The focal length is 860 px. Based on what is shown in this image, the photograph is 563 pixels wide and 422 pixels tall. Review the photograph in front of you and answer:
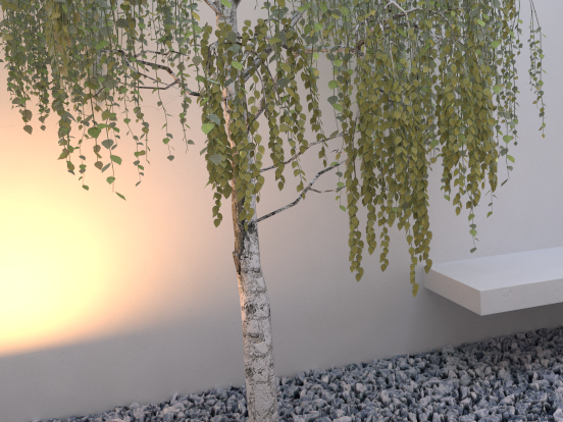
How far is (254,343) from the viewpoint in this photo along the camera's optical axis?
3300mm

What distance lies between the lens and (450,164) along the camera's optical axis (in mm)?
2284

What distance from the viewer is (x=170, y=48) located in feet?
8.98

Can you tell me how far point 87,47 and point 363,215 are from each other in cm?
128

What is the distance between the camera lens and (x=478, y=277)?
11.8 ft

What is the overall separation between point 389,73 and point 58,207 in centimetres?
177

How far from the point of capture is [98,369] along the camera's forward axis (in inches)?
150

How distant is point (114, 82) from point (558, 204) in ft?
7.92

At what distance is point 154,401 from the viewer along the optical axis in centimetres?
385

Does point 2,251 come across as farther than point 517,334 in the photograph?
No

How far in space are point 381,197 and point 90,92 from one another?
4.78 ft

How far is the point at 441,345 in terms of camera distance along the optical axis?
407 cm

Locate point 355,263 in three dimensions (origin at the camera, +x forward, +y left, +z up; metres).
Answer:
(2.50, -0.21, -0.15)

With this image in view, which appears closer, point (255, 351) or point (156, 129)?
point (255, 351)

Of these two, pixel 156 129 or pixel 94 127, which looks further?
pixel 156 129

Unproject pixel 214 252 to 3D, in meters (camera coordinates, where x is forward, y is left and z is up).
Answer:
(3.84, 0.26, -0.17)

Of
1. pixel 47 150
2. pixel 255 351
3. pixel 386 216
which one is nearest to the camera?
pixel 255 351

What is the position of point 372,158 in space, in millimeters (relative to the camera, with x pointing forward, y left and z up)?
(2454, -247, 148)

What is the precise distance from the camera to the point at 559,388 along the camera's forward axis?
3.23 m

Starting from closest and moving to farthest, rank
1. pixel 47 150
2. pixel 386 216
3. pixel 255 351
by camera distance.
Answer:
pixel 255 351
pixel 47 150
pixel 386 216

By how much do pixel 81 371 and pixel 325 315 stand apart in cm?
98

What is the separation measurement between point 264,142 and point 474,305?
3.76ft

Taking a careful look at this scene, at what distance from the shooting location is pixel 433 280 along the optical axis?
3.87 metres
